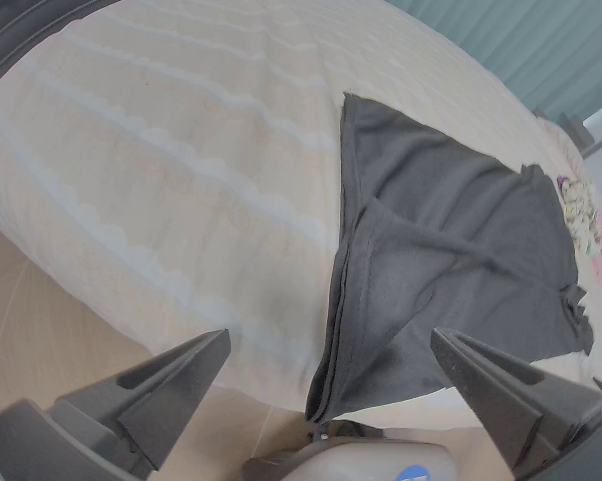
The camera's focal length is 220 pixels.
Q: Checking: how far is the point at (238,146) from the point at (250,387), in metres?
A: Around 0.170 m
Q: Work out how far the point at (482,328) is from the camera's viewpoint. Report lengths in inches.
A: Around 6.0 in
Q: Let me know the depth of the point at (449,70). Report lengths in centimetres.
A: Around 41.7 cm
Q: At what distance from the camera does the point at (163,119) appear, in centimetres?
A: Around 15.3 cm
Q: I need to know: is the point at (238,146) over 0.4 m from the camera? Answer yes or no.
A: No
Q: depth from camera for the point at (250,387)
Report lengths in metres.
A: Around 0.127 m
